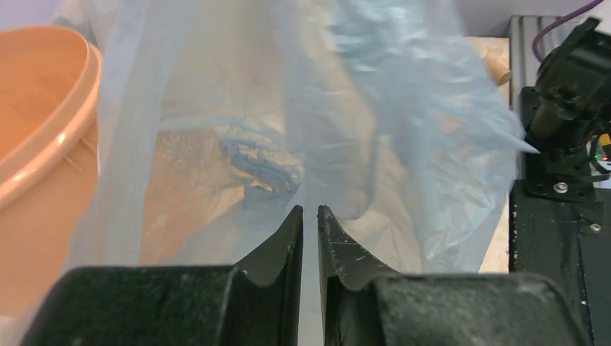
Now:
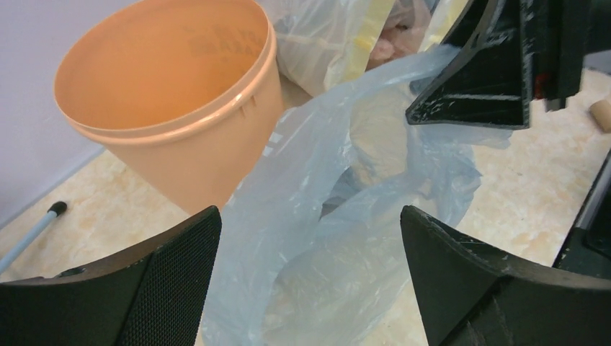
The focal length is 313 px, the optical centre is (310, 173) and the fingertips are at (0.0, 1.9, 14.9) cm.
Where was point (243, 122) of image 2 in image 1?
[80, 178]
